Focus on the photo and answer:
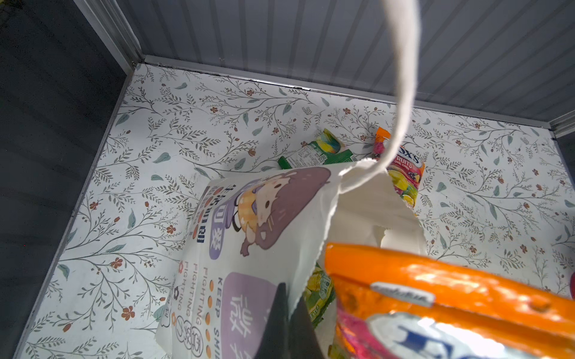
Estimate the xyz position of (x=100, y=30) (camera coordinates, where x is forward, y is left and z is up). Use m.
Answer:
(0.401, 0.373, 0.279)

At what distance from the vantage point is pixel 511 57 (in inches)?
17.41

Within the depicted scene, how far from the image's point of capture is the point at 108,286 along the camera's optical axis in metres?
0.320

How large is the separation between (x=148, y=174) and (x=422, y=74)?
0.653 m

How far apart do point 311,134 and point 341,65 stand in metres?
0.183

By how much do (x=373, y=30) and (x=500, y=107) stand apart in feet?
1.552

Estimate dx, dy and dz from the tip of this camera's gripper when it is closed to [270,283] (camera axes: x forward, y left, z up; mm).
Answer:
(7, 8, 2)

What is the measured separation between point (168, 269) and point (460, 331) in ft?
1.273

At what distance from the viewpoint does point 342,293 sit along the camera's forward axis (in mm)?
77

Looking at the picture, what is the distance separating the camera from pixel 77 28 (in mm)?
360

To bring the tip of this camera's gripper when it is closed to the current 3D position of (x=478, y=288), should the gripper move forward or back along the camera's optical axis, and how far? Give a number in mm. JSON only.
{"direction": "back", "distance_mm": 34}

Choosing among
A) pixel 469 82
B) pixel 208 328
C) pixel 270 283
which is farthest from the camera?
pixel 469 82

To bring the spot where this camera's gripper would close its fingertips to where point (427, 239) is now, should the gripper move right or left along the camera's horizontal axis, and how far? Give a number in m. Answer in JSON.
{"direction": "right", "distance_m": 0.292}

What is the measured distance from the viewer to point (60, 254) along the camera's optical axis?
32.4cm

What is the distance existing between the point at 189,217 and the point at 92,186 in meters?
0.182

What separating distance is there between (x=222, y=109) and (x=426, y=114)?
0.519m

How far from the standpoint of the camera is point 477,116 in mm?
555

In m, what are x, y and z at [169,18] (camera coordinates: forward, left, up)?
(0.417, 0.245, 0.312)

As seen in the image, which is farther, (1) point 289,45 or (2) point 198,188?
(1) point 289,45

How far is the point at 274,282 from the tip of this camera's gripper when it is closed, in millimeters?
8

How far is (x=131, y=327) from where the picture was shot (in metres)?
0.307

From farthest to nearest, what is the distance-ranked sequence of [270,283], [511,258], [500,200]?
[500,200] > [511,258] > [270,283]

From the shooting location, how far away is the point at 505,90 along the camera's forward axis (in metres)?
0.522

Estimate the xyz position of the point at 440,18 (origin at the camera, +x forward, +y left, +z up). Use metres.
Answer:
(0.384, -0.293, 0.288)

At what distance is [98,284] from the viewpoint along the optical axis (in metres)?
0.319

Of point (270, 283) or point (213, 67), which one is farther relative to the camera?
point (213, 67)

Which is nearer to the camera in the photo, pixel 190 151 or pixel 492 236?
pixel 190 151
